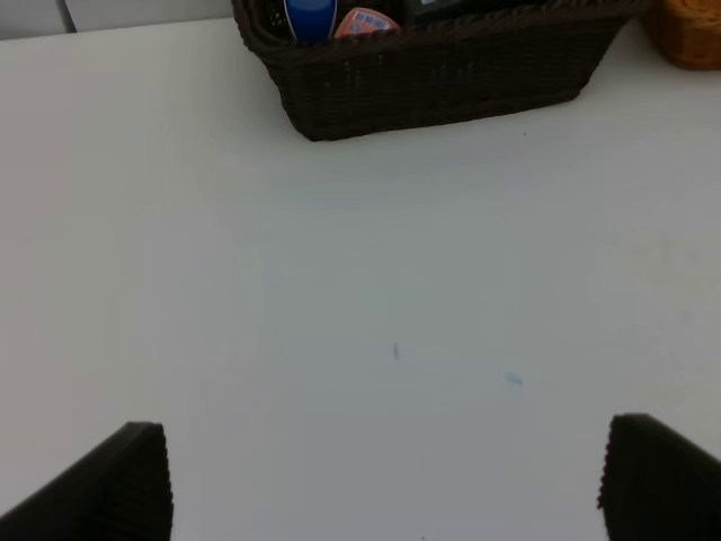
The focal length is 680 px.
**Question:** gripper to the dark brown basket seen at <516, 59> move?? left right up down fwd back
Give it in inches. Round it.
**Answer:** To get to the dark brown basket seen at <516, 59>: 4 in right, 1 in up and 15 in forward.

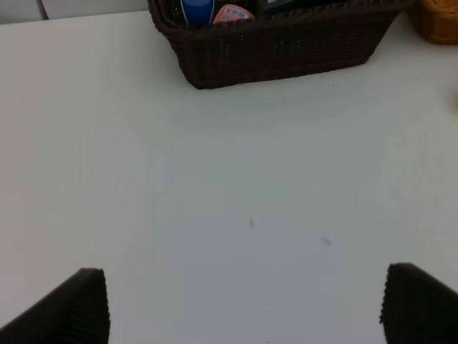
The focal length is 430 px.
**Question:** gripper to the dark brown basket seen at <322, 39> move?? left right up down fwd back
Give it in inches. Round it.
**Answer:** To get to the dark brown basket seen at <322, 39>: 4 in right, 1 in up and 15 in forward.

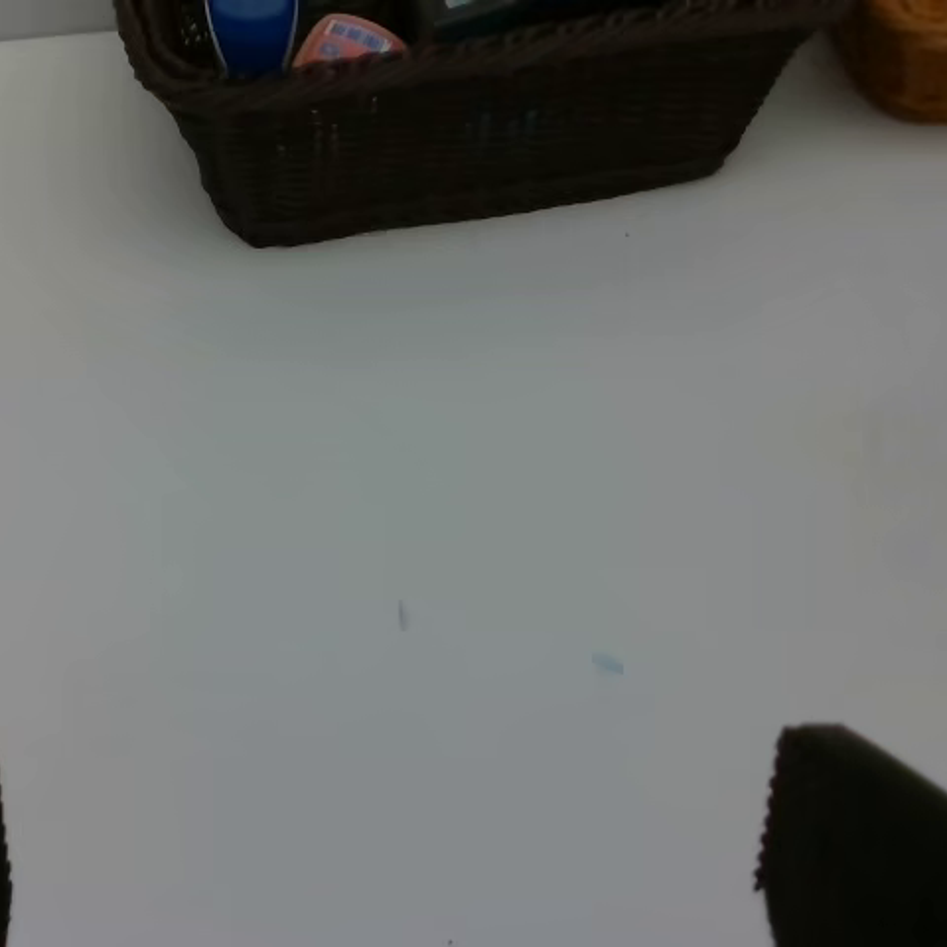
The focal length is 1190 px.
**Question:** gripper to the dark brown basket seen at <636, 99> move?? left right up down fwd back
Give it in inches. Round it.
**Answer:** To get to the dark brown basket seen at <636, 99>: 4 in right, 1 in up and 15 in forward.

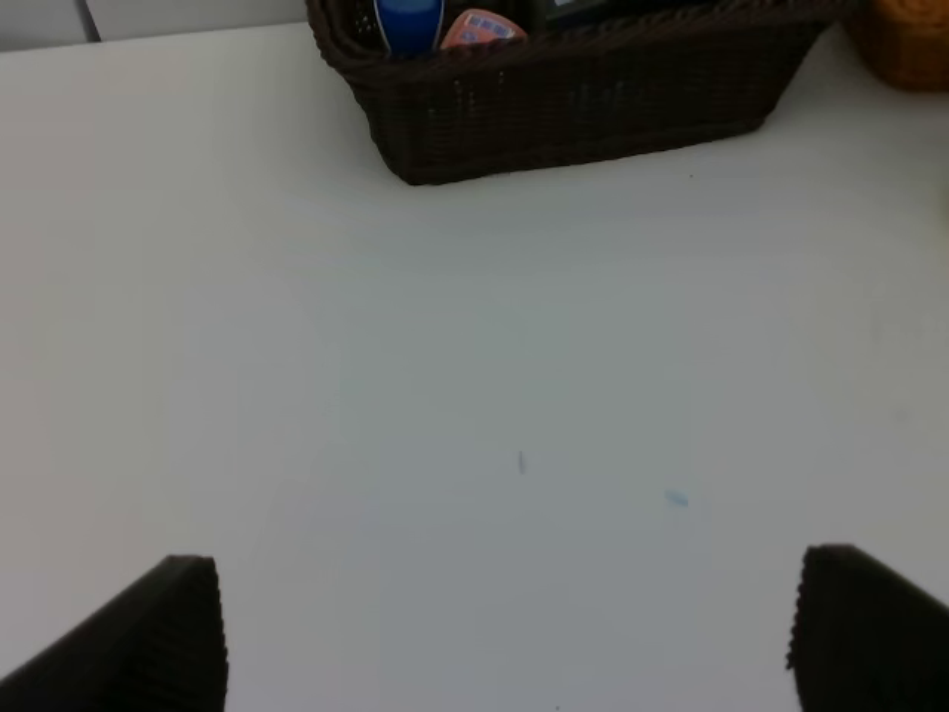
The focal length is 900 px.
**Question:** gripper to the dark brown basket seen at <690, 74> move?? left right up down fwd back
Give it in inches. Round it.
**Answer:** To get to the dark brown basket seen at <690, 74>: 4 in right, 1 in up and 15 in forward.

